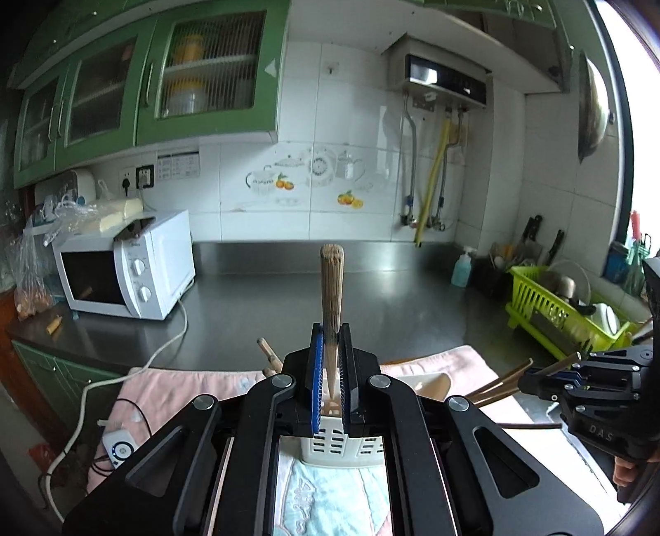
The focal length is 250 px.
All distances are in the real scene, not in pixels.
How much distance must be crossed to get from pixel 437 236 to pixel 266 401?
1.102 m

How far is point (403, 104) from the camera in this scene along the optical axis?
2.643 feet

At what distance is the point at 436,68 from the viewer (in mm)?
594

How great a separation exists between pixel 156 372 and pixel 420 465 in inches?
21.66

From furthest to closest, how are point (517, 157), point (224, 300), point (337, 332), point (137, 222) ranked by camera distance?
point (517, 157) → point (224, 300) → point (137, 222) → point (337, 332)

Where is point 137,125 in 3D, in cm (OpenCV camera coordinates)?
(-47.8, -34.7, 41.2)

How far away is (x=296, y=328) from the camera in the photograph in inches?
24.99

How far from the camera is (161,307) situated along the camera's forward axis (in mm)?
559

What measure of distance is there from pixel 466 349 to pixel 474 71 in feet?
3.067

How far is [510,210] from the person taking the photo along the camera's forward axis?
89.2 cm

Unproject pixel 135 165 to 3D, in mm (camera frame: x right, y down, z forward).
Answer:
(-749, -383, 688)

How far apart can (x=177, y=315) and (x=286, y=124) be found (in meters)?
0.710

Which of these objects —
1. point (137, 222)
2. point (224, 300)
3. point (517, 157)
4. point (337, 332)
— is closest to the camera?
point (337, 332)

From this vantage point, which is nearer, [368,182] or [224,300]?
[224,300]

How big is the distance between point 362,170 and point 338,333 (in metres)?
0.874

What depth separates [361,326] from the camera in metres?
0.664

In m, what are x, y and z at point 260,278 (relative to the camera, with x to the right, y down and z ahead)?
(-0.261, 0.041, 0.900)

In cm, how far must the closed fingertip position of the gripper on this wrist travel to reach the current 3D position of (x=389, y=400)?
6.3

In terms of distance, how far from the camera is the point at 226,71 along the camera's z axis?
18.57 inches

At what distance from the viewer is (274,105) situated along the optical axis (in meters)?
0.475

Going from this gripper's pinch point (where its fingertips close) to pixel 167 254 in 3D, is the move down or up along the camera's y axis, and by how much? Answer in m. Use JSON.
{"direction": "up", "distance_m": 0.069}

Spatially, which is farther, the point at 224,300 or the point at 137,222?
the point at 224,300

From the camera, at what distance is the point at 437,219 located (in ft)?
3.211

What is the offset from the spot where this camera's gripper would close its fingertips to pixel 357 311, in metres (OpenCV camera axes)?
(0.073, 0.097, 0.601)

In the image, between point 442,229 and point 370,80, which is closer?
point 370,80

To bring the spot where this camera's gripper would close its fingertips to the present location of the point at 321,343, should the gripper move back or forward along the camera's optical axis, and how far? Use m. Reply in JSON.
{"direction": "back", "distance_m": 0.023}

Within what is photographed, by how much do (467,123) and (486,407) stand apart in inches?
41.58
